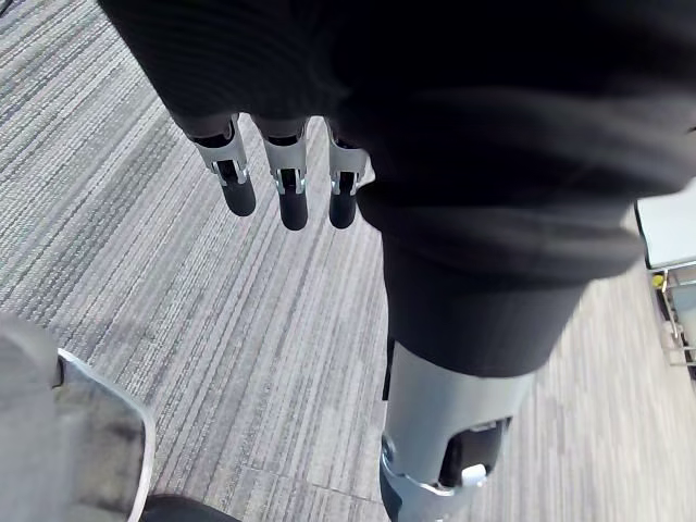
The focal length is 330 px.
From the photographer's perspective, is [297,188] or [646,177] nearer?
[646,177]

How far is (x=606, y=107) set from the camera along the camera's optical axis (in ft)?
0.153

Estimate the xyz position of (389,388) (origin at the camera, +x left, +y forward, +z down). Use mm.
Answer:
(-9, 92, 33)

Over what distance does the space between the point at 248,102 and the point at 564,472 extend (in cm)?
114.7

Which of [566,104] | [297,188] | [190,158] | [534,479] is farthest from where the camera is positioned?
[534,479]

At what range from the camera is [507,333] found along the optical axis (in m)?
0.067

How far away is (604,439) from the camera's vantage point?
3.594ft

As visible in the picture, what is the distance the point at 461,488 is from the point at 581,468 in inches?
45.59

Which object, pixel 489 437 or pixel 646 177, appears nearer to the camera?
pixel 646 177

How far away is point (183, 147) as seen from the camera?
417 mm

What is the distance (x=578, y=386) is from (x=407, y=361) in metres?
1.239

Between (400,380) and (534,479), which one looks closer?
(400,380)

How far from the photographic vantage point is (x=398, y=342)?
81 mm

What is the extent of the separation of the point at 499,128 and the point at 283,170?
0.362 ft

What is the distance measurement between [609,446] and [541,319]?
1.463m

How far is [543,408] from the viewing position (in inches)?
34.25

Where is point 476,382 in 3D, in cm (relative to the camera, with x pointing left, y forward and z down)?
(-2.7, 7.3, 2.5)

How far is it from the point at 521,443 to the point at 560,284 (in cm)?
88.6

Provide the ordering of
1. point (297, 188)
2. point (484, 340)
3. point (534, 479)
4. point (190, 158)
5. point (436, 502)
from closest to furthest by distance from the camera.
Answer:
point (484, 340) < point (436, 502) < point (297, 188) < point (190, 158) < point (534, 479)

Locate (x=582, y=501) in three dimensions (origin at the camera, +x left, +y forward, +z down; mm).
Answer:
(-625, 906, 639)

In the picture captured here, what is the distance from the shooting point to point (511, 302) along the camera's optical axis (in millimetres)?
63

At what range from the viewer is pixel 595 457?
3.338 ft

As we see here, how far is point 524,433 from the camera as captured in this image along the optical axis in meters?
0.790
